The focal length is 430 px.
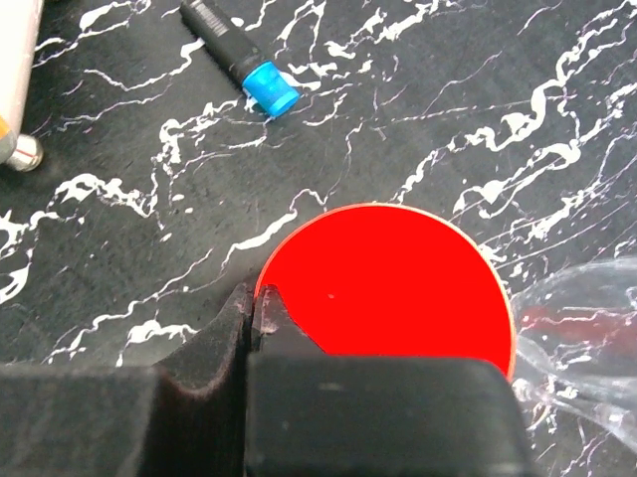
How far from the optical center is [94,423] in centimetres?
2.9

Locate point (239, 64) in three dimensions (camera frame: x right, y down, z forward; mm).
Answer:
(-55, -121, 296)

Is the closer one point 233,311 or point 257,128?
point 233,311

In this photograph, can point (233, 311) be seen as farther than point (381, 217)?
No

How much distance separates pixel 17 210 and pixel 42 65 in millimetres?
104

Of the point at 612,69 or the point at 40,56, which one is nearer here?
the point at 40,56

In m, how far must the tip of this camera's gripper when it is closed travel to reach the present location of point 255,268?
0.147

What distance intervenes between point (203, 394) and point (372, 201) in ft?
0.935

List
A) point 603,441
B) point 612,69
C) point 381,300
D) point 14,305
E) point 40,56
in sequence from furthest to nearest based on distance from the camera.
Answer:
point 612,69 > point 603,441 > point 40,56 > point 14,305 > point 381,300

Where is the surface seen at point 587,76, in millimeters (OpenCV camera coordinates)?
(220, -134, 375)

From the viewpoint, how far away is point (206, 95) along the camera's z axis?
303 millimetres

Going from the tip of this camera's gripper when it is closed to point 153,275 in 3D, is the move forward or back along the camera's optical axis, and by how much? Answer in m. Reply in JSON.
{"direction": "forward", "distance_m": 0.130}

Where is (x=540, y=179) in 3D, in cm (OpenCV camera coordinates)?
(17.1, -4.6, 35.1)

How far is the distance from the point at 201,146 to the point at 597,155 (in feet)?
1.023

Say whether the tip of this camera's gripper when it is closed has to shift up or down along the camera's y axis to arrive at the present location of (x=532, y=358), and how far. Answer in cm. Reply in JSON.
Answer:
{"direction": "down", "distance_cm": 6.8}

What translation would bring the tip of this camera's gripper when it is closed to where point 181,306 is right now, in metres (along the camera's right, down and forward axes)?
(-0.069, 0.026, 0.131)

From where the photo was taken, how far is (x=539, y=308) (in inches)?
13.15

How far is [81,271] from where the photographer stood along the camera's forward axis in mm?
268

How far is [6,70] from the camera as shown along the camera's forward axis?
17.2 cm

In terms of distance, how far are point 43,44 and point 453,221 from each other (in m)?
0.320

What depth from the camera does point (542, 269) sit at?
1.113ft

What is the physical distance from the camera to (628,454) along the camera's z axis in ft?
1.088

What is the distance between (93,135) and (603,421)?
0.419 meters

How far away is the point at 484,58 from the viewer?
0.357m

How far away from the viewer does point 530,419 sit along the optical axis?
0.318m

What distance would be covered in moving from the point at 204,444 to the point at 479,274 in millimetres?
112

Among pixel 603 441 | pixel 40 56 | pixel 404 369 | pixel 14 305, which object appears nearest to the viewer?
pixel 404 369
